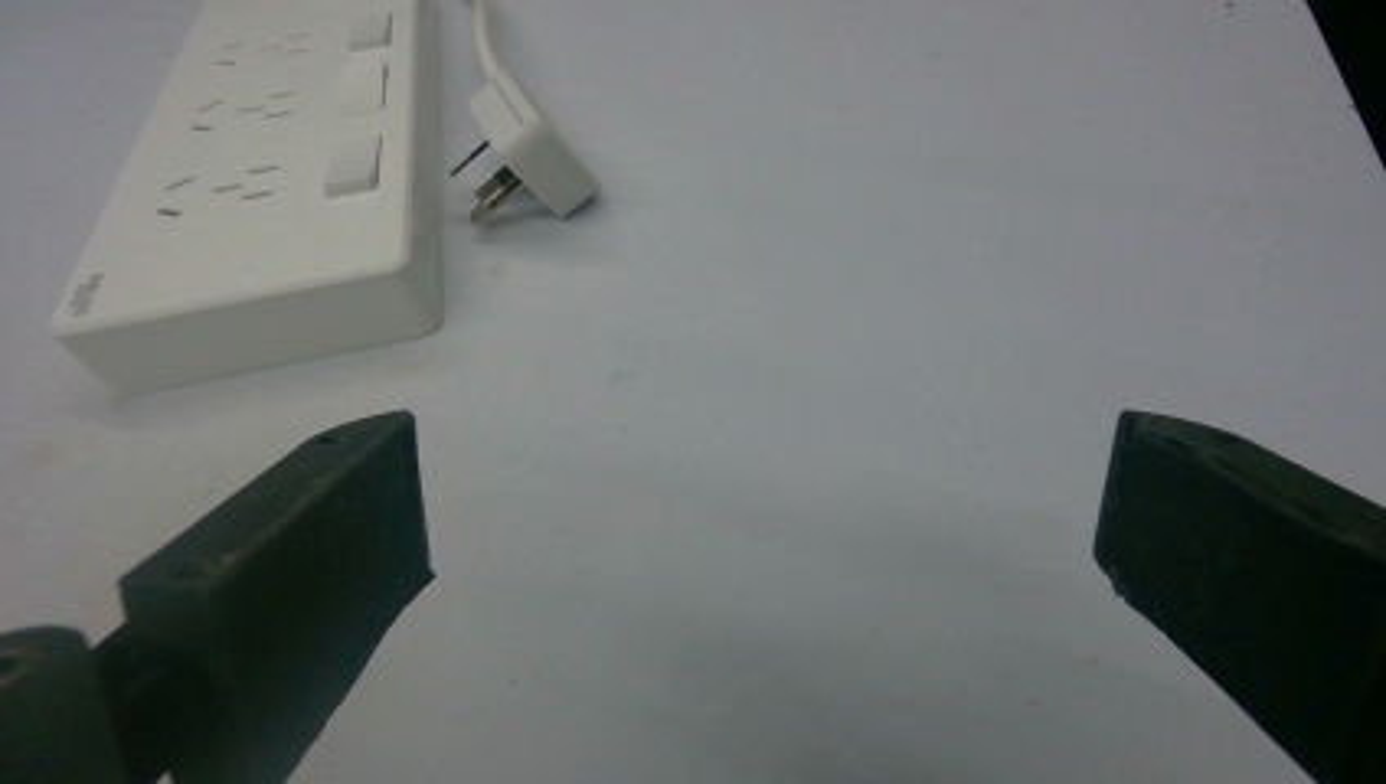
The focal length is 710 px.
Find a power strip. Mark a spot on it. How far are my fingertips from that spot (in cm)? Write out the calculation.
Where the fingertips would meet: pixel (748, 432), depth ≈ 11.2 cm
Power strip: pixel (263, 266), depth ≈ 17.9 cm
Ahead = object depth - fingertip depth = 17.9 - 11.2 = 6.7 cm
Right of the fingertips ≈ -11.7 cm
Down from the fingertips ≈ -3.8 cm
Distance = √(ahead² + right² + down²) = √(6.7² + (-11.7)² + (-3.8)²) = 14.0 cm
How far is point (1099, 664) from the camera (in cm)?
13.0
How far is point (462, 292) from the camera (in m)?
0.204
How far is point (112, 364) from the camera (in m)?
0.177
